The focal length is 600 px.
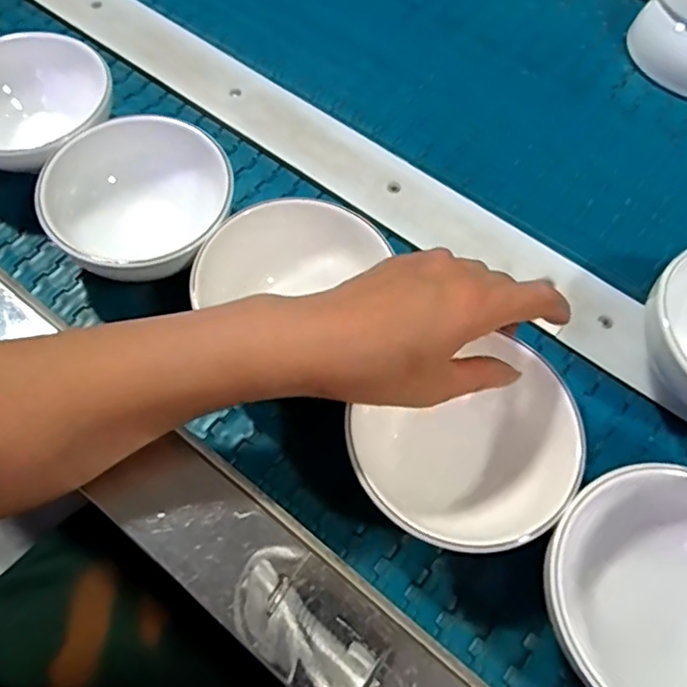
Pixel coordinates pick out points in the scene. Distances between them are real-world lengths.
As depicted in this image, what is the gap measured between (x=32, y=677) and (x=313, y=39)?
53.2 cm

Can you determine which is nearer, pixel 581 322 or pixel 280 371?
pixel 280 371

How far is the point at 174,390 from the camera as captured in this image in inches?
9.68

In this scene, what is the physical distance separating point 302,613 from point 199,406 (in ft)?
0.336

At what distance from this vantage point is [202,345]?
25.0 centimetres

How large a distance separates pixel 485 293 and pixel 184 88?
1.056 feet

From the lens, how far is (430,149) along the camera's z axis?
1.472ft

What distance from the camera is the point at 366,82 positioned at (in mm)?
476

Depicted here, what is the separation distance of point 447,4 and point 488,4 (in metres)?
0.035

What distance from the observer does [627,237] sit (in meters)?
0.424

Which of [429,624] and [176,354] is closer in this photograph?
[176,354]

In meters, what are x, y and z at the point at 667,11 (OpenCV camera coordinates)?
(0.254, -0.263, 0.490)

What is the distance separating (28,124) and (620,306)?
424mm

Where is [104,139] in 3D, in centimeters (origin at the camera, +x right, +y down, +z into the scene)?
(-15.2, -13.0, 36.8)

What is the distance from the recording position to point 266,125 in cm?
44.3

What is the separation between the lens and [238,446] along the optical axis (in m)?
0.339

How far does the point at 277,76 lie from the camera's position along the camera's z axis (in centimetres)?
47.0

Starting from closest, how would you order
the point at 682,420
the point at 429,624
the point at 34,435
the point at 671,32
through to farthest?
the point at 34,435 < the point at 429,624 < the point at 682,420 < the point at 671,32

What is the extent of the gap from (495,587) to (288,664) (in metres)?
0.116

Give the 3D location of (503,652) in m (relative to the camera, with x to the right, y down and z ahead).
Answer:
(0.078, 0.153, 0.305)

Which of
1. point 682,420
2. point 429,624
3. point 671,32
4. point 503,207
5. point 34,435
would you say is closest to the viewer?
point 34,435

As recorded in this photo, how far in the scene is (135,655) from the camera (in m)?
0.443

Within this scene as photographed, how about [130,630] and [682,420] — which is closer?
[682,420]
